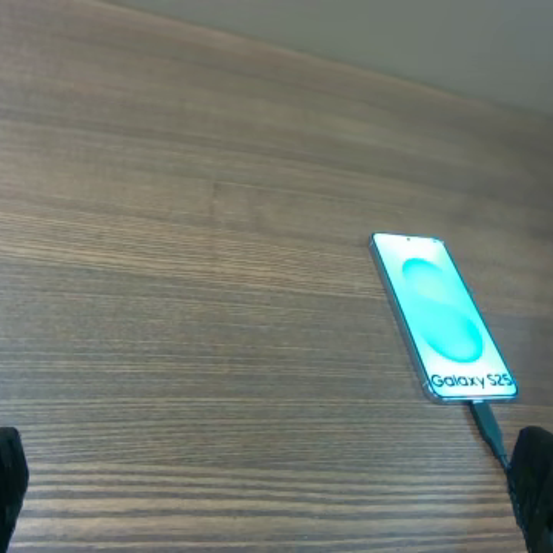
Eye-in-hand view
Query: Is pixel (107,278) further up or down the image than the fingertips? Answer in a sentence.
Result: Pixel (107,278) is further up in the image.
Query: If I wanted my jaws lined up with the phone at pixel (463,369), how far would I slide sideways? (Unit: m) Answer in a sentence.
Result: To line the gripper up with the phone at pixel (463,369), it needs to move 0.127m right.
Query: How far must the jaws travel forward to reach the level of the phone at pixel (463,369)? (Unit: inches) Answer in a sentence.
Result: Counting only the direction the gripper points, the phone at pixel (463,369) is ahead of the jaw tips by 7.8in.
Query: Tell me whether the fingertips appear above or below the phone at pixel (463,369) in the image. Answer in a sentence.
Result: In the image, the fingertips are below the phone at pixel (463,369).
